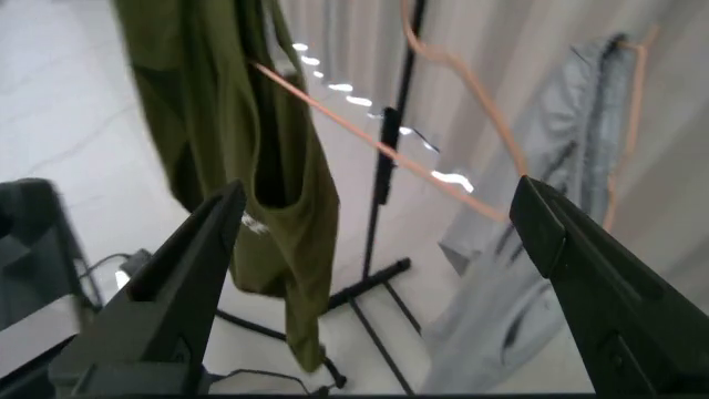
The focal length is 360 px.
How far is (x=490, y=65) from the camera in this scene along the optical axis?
1242 millimetres

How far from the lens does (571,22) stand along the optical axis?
95.9cm

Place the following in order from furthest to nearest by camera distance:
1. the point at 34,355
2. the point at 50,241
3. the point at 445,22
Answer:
the point at 445,22, the point at 50,241, the point at 34,355

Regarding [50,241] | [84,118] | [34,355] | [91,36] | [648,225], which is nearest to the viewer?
[34,355]

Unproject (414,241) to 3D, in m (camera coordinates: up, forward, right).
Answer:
(-0.168, 1.433, 0.248)

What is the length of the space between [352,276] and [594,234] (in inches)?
49.09

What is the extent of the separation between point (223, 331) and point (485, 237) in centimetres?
90.7

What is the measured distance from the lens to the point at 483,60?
1244mm

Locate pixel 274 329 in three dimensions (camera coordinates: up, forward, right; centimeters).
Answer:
(-42.7, 116.9, -25.5)

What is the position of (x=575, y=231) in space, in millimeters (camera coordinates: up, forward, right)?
(-10, 108, 67)

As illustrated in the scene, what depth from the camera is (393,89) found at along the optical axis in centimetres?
171.3

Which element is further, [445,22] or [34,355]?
[445,22]

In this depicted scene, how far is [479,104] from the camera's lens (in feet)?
4.476

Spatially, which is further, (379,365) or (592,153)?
(379,365)

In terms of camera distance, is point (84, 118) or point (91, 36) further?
point (91, 36)

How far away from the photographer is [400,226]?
1.475 m

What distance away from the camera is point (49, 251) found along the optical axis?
40.8cm

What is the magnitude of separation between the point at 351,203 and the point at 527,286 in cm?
117.2

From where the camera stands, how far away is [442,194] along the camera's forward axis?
1595 millimetres

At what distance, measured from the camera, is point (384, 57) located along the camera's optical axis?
1.658 m

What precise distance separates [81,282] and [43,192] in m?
0.149

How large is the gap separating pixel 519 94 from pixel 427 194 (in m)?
0.562

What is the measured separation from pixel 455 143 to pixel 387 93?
467mm
